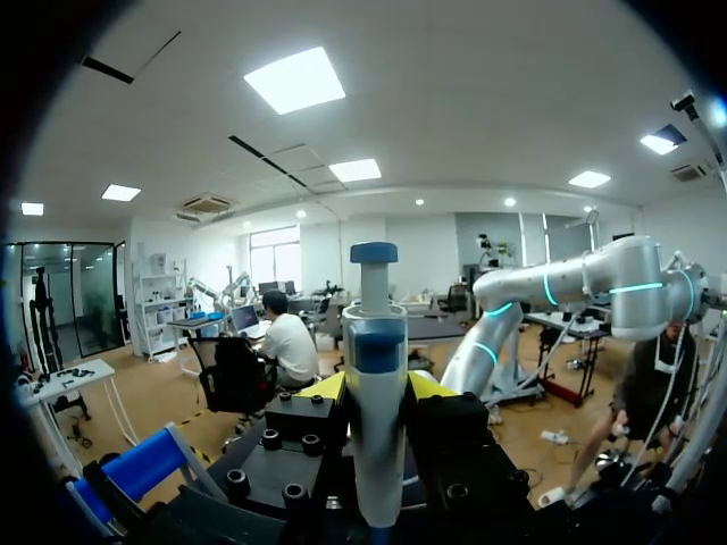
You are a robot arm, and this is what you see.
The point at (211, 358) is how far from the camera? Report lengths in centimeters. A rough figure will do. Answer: 124 centimeters.
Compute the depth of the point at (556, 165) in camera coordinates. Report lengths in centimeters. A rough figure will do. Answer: 231 centimeters.
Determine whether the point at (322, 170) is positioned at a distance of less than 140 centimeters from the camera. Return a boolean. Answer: False
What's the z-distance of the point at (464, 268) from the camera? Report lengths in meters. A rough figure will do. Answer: 5.11 meters.
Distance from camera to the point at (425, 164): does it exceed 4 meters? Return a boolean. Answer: False
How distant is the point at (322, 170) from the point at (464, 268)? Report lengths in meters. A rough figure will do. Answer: 3.65 meters.
